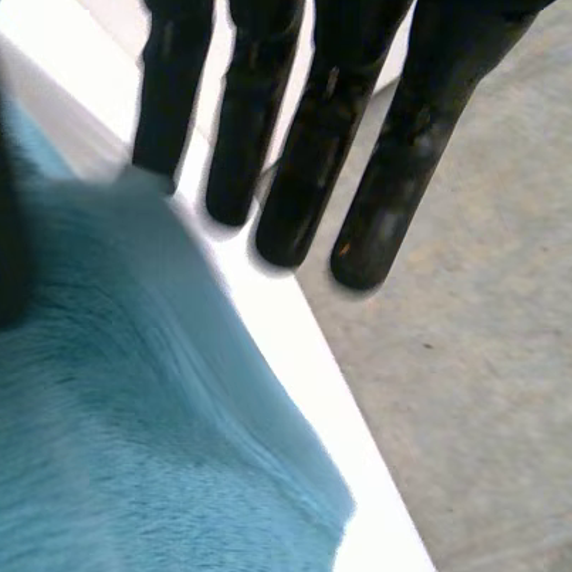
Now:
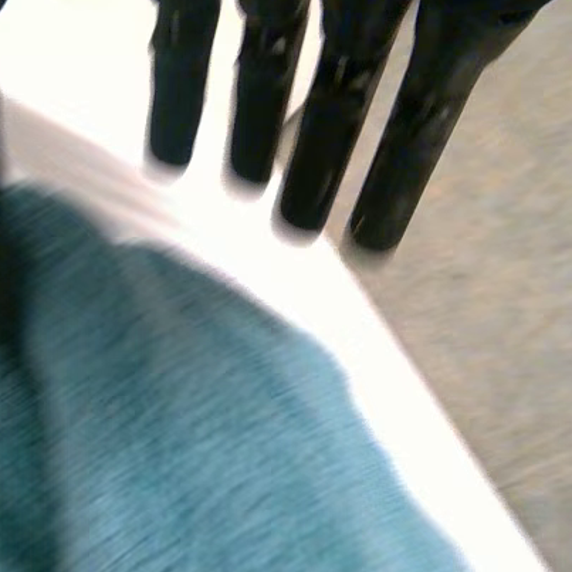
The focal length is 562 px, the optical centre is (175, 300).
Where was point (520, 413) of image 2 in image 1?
[475, 499]
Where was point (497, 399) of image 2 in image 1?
[453, 481]
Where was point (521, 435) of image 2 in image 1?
[474, 522]
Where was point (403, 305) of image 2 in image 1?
[369, 368]
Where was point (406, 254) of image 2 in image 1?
[378, 315]
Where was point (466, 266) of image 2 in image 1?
[438, 337]
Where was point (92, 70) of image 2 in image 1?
[88, 62]
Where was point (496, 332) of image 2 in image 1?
[460, 410]
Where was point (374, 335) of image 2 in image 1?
[336, 394]
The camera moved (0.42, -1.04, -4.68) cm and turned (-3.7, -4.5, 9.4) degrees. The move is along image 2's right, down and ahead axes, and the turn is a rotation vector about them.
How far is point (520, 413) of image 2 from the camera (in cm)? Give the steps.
Match in image 1: (475, 499)
Lens distortion: small
Without the rotation = (475, 499) rotated by (3.7, 4.5, -9.4) degrees = (555, 411)
Disparity in x = 555 - 520 = 35 px
Pixels from centre = 555 - 175 = 380 px
Depth = (focal length × move right - pixels from centre × move ahead) / disparity = (562 × 0.42 - 380 × (-4.68)) / 35 = (236.04 - (-1778.4)) / 35 = 2014.44 / 35 = 57.6 cm
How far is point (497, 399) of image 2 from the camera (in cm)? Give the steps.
Match in image 1: (453, 481)
Lens distortion: small
Without the rotation = (453, 481) rotated by (3.7, 4.5, -9.4) degrees = (529, 397)
Disparity in x = 529 - 497 = 32 px
Pixels from centre = 529 - 175 = 354 px
Depth = (focal length × move right - pixels from centre × move ahead) / disparity = (562 × 0.42 - 354 × (-4.68)) / 32 = (236.04 - (-1656.72)) / 32 = 1892.76 / 32 = 59.1 cm
